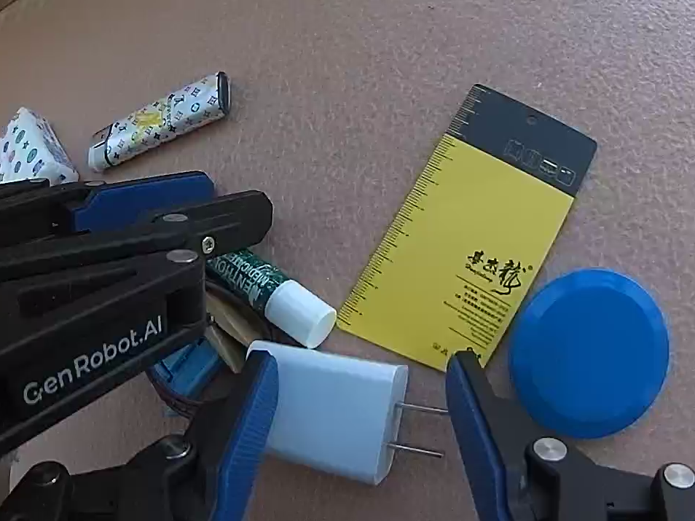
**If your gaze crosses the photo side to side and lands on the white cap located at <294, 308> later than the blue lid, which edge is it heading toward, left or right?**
left

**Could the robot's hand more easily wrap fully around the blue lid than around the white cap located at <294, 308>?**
no

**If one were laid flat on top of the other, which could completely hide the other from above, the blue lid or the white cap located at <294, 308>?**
the blue lid

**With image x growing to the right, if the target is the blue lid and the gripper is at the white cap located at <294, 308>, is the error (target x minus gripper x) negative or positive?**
positive

